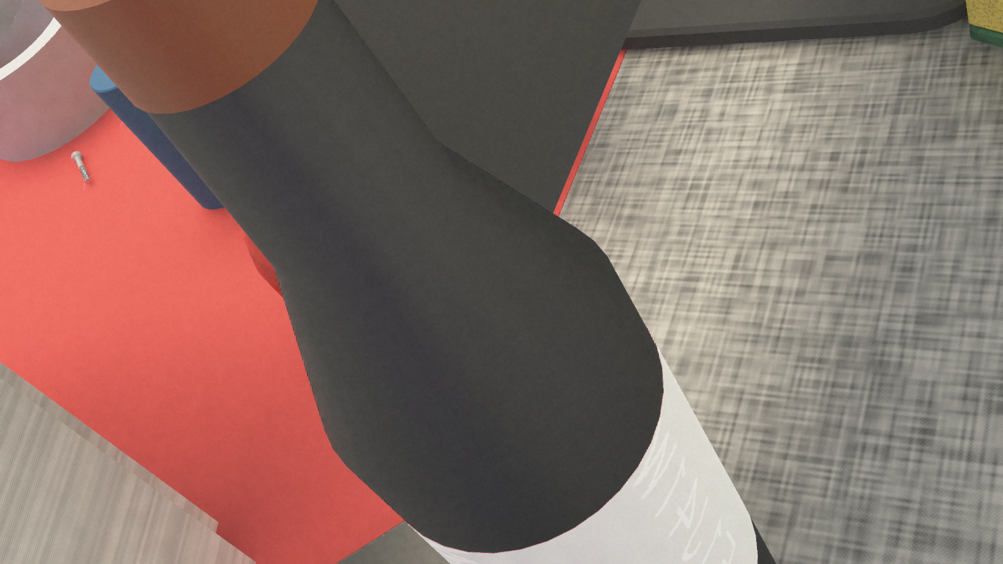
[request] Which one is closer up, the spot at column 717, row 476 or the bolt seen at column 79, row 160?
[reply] spot at column 717, row 476
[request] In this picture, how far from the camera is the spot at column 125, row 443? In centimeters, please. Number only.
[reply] 42.7
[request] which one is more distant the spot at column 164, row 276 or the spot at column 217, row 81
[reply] spot at column 164, row 276
